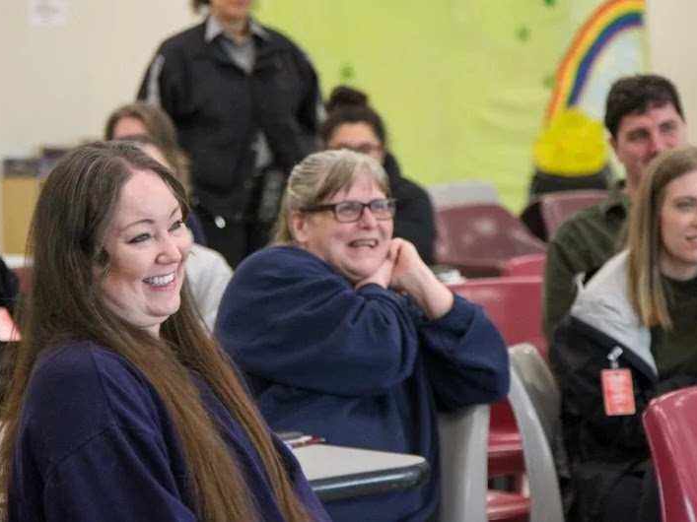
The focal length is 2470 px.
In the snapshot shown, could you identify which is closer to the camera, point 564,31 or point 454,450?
point 454,450

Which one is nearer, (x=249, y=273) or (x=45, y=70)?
(x=249, y=273)

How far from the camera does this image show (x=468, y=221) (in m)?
10.8

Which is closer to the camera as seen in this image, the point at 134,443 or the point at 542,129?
the point at 134,443

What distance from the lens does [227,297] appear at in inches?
203

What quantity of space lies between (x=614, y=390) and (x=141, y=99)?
390 centimetres

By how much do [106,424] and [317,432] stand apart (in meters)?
2.01

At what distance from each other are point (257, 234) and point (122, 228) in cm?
595

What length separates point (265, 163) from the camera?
362 inches

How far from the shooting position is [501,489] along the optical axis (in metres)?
6.96

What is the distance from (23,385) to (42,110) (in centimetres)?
1022

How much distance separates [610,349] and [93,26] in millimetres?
8273

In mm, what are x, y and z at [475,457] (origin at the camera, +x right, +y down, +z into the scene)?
(259, 400, 5026)

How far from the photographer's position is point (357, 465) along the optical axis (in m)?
4.04

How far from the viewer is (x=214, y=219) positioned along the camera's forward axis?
354 inches

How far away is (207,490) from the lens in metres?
3.09

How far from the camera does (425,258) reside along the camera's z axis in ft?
25.4

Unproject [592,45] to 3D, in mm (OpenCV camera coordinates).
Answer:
(1361, -1204, 13808)

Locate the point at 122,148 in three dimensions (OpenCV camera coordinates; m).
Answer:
(-0.30, -0.15, 3.30)

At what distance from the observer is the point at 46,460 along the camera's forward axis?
2897 mm

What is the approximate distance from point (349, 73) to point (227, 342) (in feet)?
28.4

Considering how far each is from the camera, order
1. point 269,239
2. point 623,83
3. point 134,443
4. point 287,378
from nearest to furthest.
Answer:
point 134,443
point 287,378
point 623,83
point 269,239

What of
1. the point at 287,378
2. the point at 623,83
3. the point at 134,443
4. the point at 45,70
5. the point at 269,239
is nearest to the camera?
the point at 134,443
